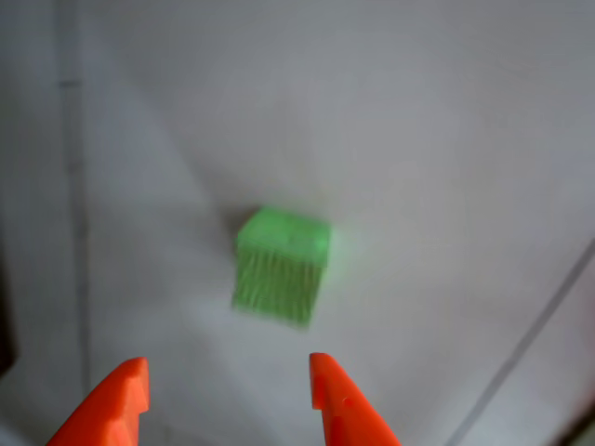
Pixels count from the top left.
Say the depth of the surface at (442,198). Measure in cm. It's about 13.2cm away.
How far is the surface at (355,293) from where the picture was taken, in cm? It's roughly 15.3cm from the lens.
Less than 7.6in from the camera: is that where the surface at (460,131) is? Yes
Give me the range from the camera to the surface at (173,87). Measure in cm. It's 13.4cm away.
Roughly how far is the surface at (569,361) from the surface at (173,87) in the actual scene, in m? That's roughly 0.216m.
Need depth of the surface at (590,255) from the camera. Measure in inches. Its depth is about 5.1in.
